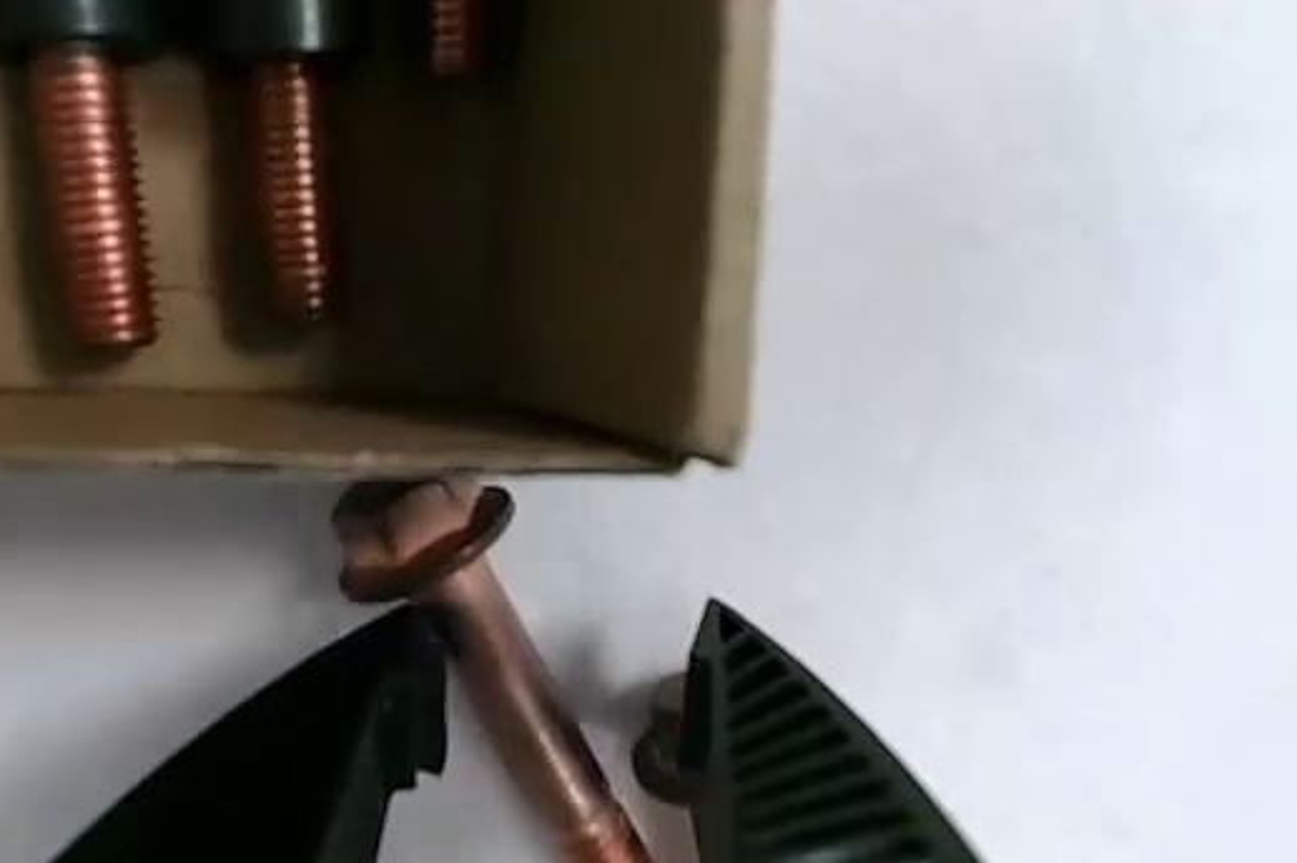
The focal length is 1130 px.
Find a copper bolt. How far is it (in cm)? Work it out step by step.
Location: (79, 86)
Edges: (71, 45), (117, 348)
Apparent span = sqrt((117 - 71)^2 + (348 - 45)^2) = 306 px
True span: about 3.0 cm
Distance from the camera = focal length * true span / apparent span = 1130 * 3.0 / 306 = 11.1 cm
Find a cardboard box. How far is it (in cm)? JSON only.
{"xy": [553, 229], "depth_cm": 11.4}
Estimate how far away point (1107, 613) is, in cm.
15.4
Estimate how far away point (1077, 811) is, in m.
0.156
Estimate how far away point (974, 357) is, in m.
0.147
